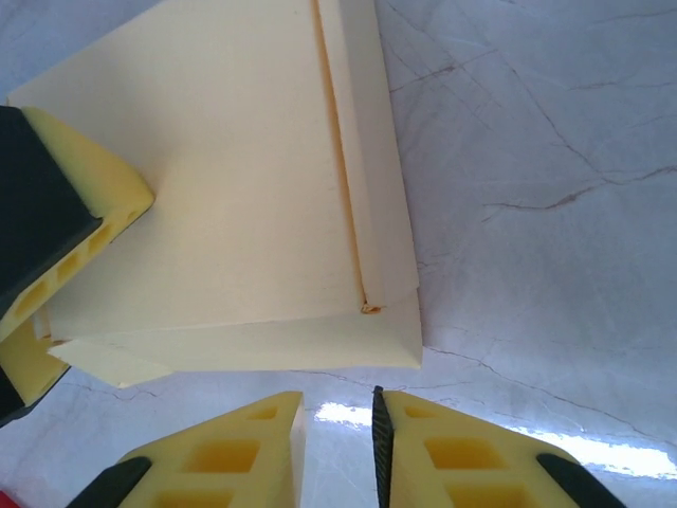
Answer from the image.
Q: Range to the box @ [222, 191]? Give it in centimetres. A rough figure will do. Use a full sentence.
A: In this image, the depth of the box @ [222, 191] is roughly 12 cm.
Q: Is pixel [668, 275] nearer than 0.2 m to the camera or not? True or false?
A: true
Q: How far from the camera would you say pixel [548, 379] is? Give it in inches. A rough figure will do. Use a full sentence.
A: Pixel [548, 379] sits 5 in from the camera.
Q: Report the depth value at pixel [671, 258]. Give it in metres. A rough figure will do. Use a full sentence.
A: The distance between the lens and pixel [671, 258] is 0.11 m.
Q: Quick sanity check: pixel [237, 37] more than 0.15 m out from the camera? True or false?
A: false
